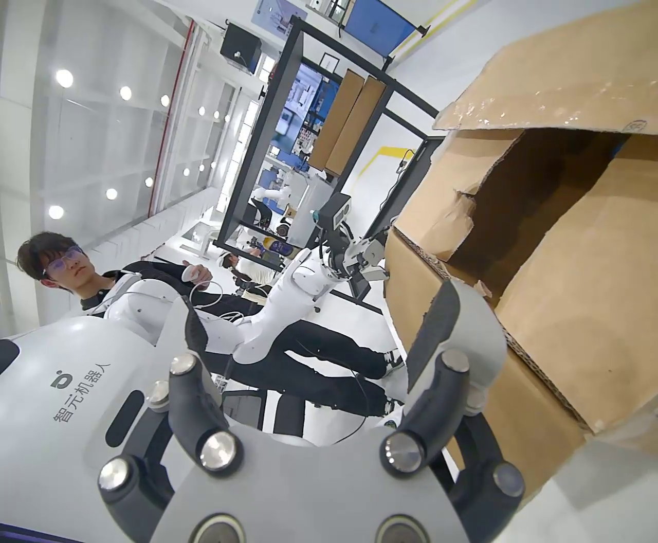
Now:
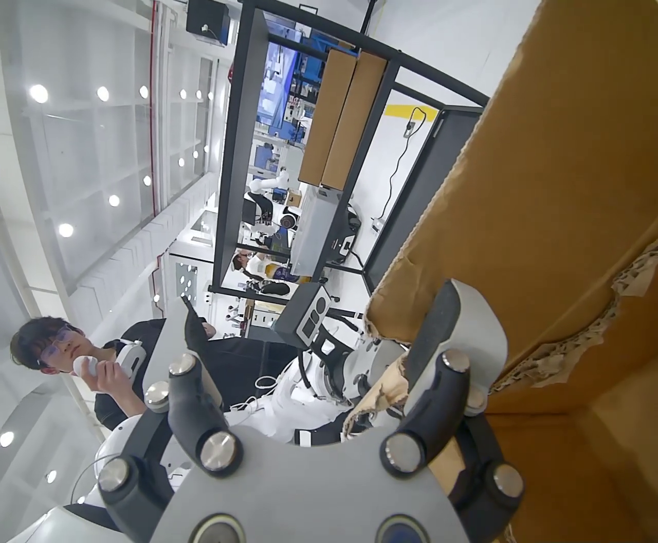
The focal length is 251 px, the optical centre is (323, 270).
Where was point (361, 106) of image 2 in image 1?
[362, 115]
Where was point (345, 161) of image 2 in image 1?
[345, 153]
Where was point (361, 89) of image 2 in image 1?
[363, 103]
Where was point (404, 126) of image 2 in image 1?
[397, 164]
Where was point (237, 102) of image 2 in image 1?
[273, 94]
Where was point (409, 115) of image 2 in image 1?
[403, 155]
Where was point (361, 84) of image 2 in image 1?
[363, 99]
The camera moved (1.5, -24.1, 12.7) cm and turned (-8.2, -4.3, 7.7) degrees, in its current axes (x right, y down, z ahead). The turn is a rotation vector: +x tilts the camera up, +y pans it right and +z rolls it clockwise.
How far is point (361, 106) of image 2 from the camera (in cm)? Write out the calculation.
Same point in image 1: (362, 115)
Lens distortion: too large to triangulate
Estimated depth ≈ 57.4 cm
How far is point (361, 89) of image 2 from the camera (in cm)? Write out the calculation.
Same point in image 1: (363, 103)
Lens distortion: too large to triangulate
Estimated depth ≈ 55.7 cm
